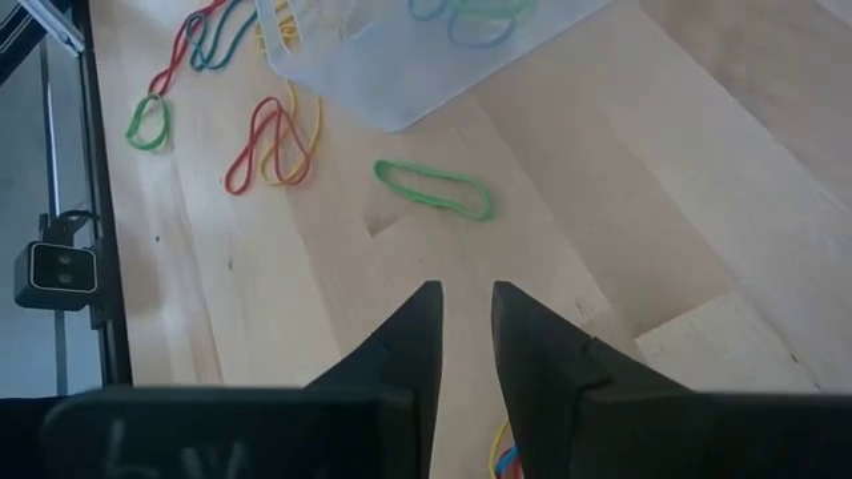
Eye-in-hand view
How should I move, left or right, to get my gripper in line with the small black clip-like block? Format: JSON
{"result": "left"}
Distance the end effector must still advance to come level with the small black clip-like block (m)? Format: JSON
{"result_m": 0.212}
